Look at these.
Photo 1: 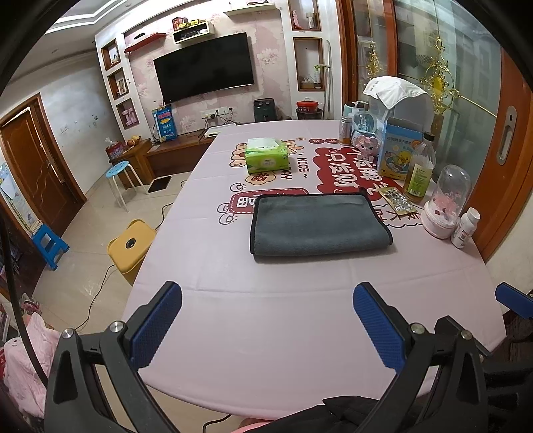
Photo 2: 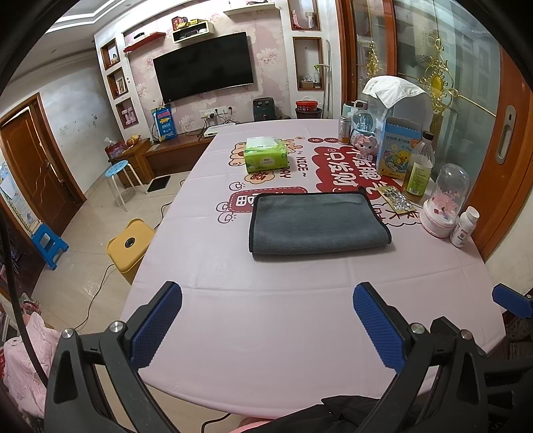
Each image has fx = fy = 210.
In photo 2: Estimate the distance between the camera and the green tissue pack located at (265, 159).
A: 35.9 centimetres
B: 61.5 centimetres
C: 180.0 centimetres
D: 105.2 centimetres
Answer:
B
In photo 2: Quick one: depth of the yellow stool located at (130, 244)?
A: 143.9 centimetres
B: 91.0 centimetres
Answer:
B
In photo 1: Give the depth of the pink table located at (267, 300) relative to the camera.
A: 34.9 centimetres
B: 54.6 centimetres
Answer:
A
